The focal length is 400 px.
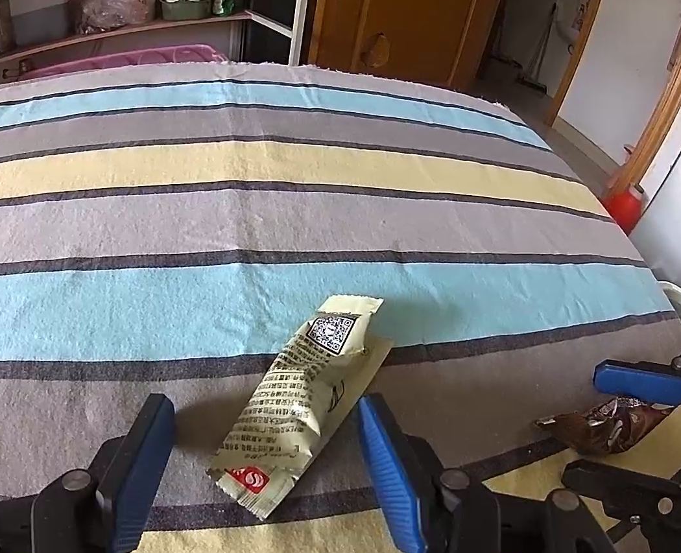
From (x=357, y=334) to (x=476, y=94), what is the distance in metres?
2.480

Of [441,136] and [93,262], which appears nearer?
[93,262]

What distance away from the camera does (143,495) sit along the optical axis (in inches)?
2.89

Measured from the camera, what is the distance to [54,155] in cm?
18.8

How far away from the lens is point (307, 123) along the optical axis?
0.863 ft

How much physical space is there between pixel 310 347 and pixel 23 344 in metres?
0.108

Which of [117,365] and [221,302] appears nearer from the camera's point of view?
[117,365]

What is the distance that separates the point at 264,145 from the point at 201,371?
153 millimetres

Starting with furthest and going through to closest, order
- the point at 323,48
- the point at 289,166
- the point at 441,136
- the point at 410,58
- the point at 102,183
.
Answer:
the point at 410,58
the point at 323,48
the point at 441,136
the point at 289,166
the point at 102,183

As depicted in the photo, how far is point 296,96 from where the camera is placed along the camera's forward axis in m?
0.293

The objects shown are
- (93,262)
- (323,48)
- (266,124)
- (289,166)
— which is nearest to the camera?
(93,262)

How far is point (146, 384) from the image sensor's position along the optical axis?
0.117 metres

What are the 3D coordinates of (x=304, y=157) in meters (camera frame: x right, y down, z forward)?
(-0.020, -0.071, 0.230)

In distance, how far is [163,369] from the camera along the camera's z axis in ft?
0.402

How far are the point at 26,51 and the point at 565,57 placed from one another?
373.6 cm

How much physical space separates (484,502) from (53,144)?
280mm

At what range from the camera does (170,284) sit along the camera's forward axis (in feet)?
0.483

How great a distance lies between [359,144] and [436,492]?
8.86 inches

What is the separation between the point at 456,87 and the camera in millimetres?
1447

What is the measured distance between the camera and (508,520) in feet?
0.226

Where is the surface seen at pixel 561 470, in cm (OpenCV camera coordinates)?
(9.5, 7.6, 13.2)

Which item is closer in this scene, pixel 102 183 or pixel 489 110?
pixel 102 183

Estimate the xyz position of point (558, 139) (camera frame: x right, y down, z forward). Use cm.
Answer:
(138.4, -84.2, 210.7)
